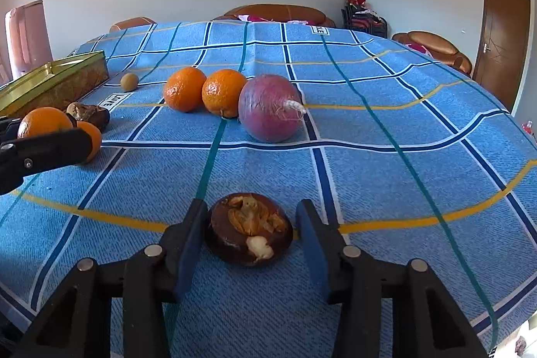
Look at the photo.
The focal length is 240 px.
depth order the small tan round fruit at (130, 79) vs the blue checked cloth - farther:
the small tan round fruit
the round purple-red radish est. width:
5 cm
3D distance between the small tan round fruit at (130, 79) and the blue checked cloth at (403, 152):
33 cm
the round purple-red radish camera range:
16 cm
